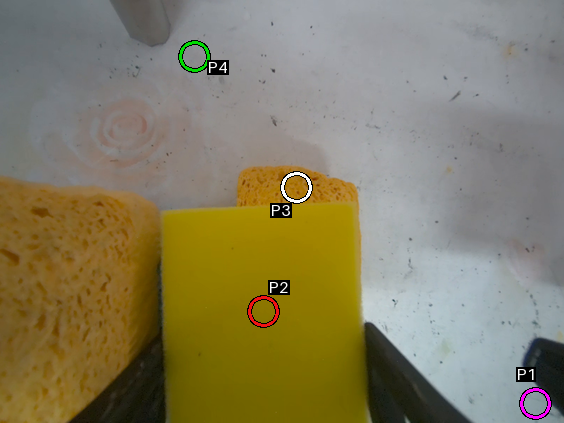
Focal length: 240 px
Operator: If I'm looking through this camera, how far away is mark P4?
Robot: 14.0 cm
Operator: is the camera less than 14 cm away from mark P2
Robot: yes
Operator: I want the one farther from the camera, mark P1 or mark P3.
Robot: mark P1
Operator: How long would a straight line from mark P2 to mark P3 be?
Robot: 5.7 cm
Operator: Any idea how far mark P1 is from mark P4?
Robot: 32.1 cm
